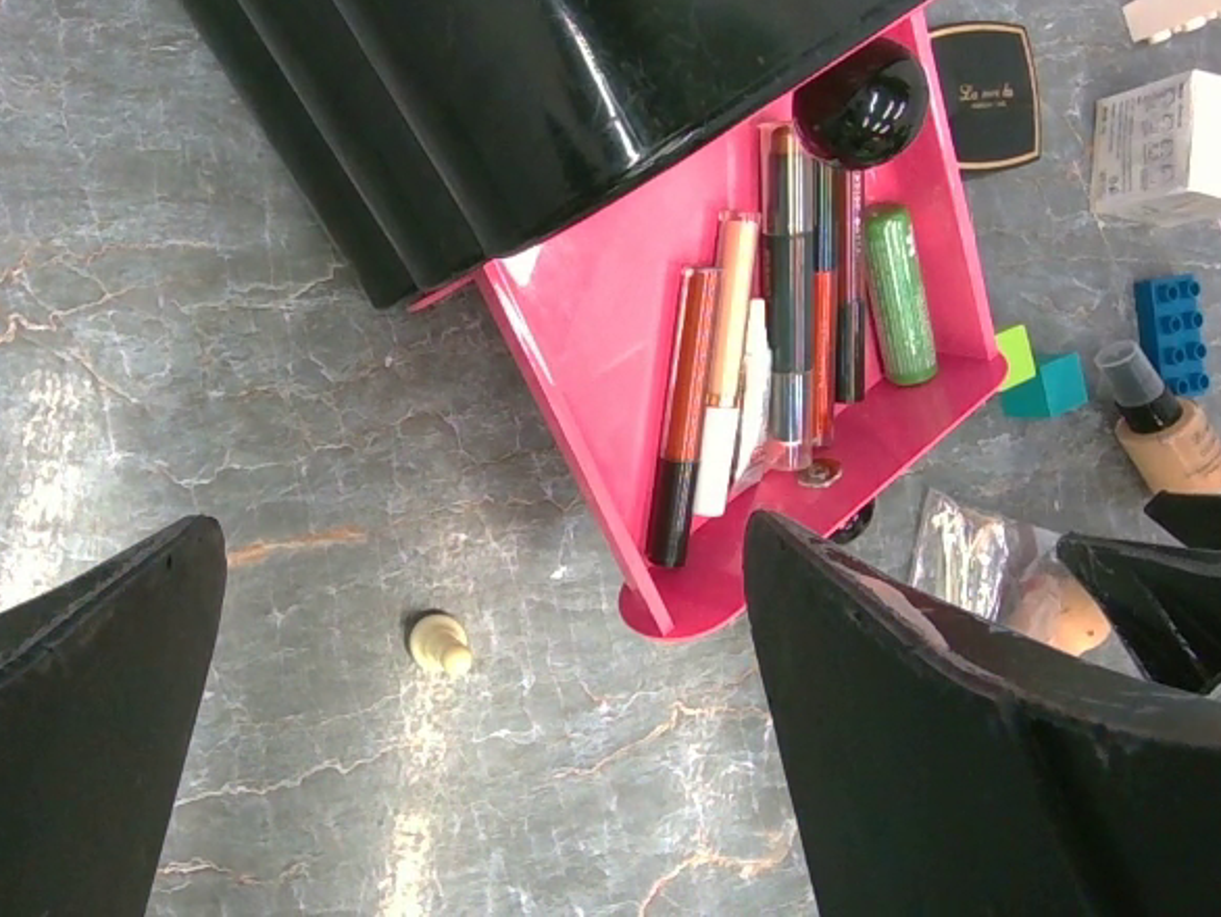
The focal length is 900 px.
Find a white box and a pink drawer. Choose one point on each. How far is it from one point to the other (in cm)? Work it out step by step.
White box: at (1186, 130), depth ≈ 40.4 cm
Pink drawer: at (584, 292), depth ≈ 28.4 cm
Offset in the image plane ≈ 30.0 cm
Depth offset = 40.4 − 28.4 = 12.0 cm
Total distance = √(offset in the image plane² + depth offset²) = √(30.0² + 12.0²) = 32.3 cm
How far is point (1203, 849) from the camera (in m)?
0.054
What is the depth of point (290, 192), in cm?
31.9
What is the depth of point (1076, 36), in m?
0.441
